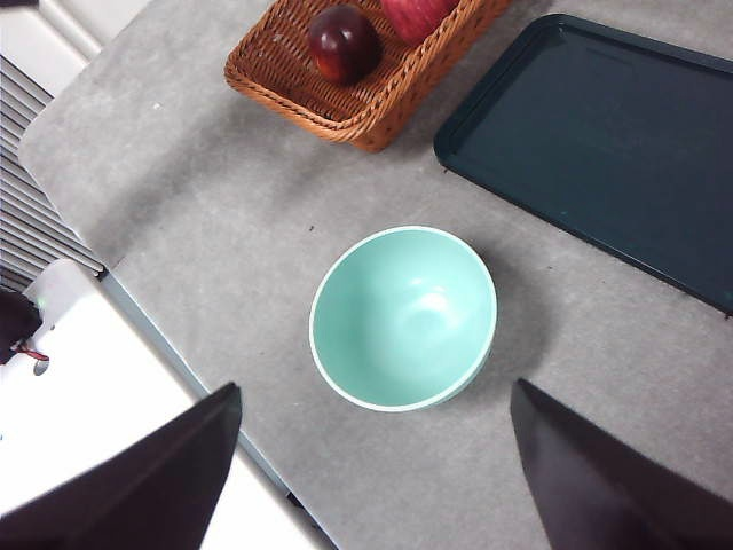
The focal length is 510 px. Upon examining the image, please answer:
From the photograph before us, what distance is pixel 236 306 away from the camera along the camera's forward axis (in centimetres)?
43.6

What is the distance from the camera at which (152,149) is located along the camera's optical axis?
57.0 cm

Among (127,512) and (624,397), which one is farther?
(624,397)

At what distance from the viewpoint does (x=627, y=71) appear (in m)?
0.389

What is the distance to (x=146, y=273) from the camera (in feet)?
1.613

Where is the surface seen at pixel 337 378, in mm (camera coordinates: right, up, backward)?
(-25, -67, -329)

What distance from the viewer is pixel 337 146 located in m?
0.472

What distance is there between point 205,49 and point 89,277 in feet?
0.980

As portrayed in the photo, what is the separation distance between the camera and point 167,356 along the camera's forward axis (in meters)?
0.443

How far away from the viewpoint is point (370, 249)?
351mm

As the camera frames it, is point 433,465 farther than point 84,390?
No

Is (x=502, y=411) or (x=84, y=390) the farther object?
(x=84, y=390)

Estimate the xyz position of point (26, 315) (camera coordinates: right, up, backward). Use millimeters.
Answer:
(-341, -41, -507)

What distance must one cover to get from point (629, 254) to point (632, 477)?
0.280m

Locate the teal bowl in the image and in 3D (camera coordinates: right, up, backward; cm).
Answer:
(404,316), at (2.1, -3.1, -37.1)

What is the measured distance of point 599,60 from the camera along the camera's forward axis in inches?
15.86

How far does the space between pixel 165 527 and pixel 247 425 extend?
12.20 inches

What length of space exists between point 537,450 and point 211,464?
6.6 cm
